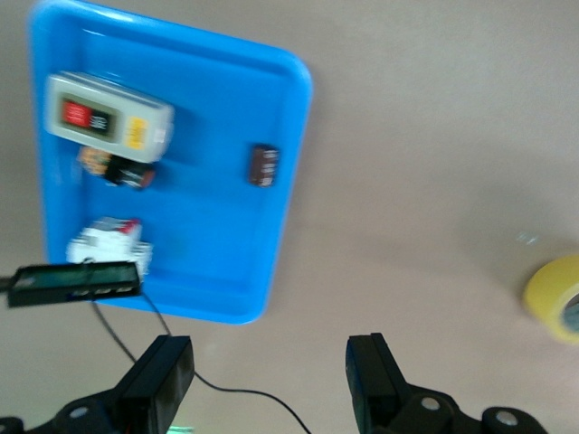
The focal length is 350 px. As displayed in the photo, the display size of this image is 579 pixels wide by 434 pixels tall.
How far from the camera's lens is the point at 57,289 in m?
0.288

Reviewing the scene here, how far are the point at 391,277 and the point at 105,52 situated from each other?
16.46 inches

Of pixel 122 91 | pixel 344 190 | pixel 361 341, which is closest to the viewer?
pixel 361 341

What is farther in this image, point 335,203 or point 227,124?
point 335,203

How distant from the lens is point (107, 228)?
1.299 feet

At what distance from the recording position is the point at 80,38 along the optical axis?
0.339 metres

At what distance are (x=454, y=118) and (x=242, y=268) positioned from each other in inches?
12.11

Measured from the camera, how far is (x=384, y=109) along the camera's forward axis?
1.234ft

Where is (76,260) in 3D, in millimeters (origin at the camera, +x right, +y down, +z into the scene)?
(-251, 47, 405)

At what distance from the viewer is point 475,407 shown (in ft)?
1.900

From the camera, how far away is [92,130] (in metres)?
0.327

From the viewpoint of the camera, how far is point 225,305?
45.8 centimetres

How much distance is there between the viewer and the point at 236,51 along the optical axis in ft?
1.088

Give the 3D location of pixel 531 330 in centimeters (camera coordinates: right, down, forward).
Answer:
(35.2, 16.2, 51.2)

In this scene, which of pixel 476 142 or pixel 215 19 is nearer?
pixel 215 19

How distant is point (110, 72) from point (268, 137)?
0.565 ft

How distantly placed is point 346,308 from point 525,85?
338 mm

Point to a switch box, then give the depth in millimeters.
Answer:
[108, 118], 323 millimeters
